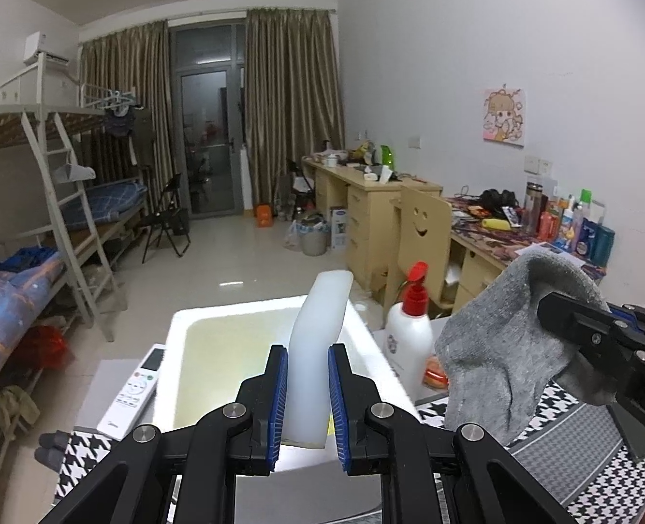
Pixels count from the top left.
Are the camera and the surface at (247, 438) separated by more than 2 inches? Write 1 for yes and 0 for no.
1
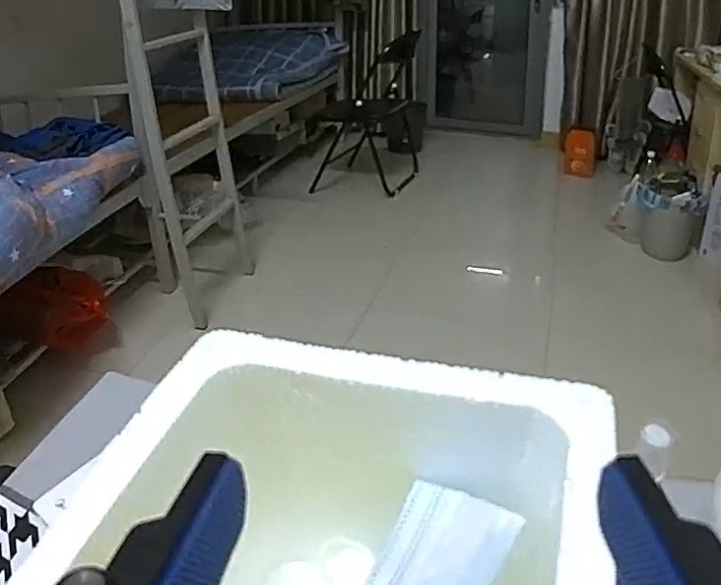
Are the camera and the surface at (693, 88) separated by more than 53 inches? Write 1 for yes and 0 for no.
1
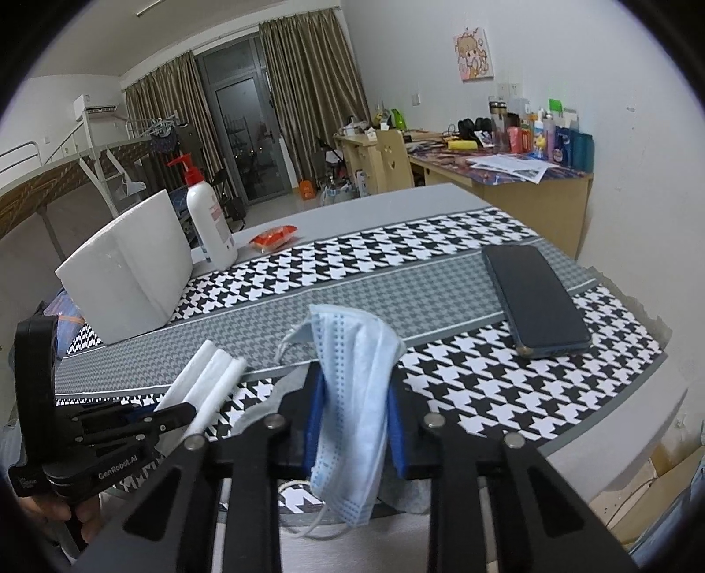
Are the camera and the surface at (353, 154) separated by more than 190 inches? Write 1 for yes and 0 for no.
0
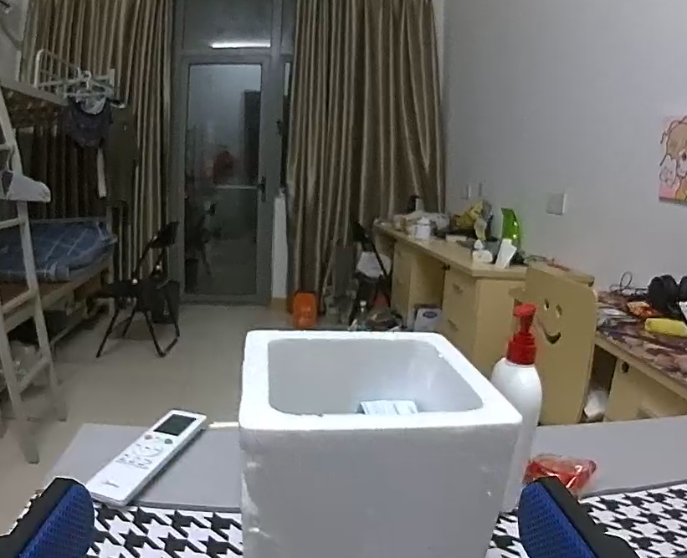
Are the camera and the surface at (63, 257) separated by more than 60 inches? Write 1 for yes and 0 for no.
1
